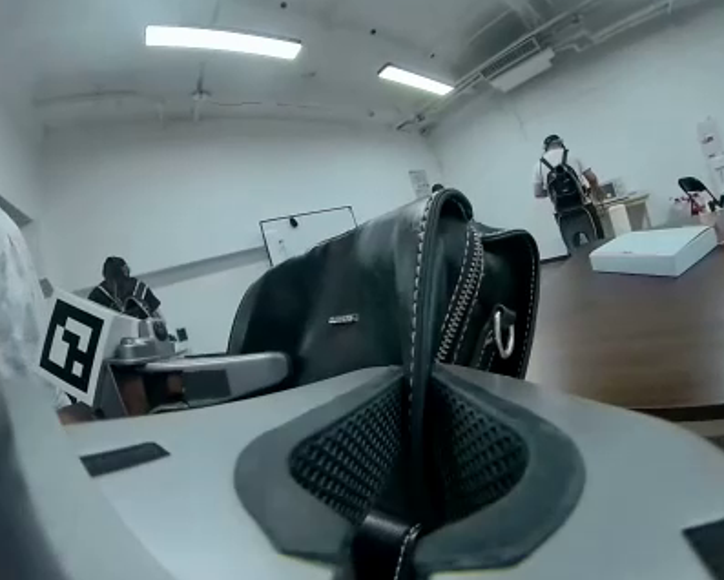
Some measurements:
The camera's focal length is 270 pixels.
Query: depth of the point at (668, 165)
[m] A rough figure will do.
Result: 1.84
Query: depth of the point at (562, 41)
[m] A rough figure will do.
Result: 1.93
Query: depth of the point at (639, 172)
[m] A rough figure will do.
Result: 2.19
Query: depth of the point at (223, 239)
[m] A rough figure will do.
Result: 2.89
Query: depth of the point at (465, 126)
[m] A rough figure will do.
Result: 4.02
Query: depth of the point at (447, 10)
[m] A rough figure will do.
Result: 1.98
